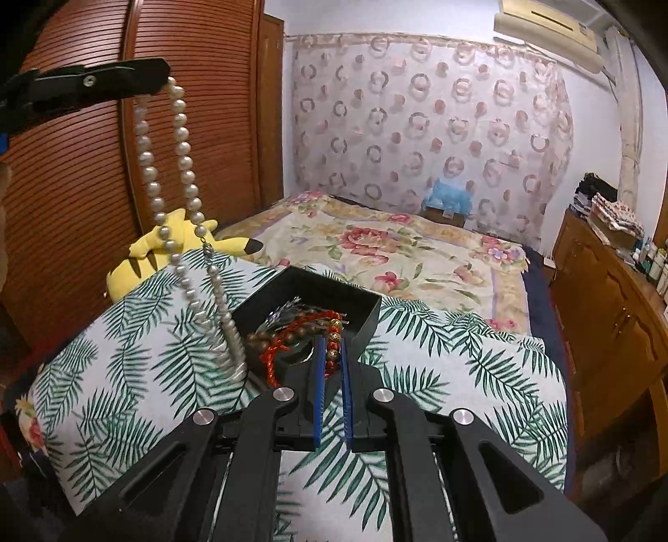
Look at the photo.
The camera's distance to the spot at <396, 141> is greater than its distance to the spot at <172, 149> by 945mm.
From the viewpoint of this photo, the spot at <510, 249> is 1092mm away.
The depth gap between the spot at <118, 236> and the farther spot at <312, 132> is 1243mm.
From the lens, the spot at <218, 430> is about 63mm away.
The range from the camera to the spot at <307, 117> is 1907mm.
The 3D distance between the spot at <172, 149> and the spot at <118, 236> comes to 405mm.
